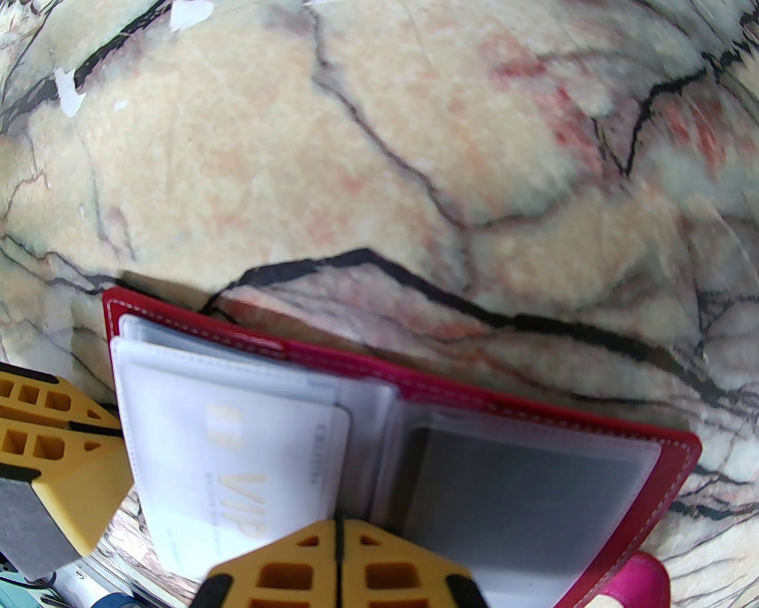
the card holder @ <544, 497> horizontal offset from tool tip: right 0.040 metres
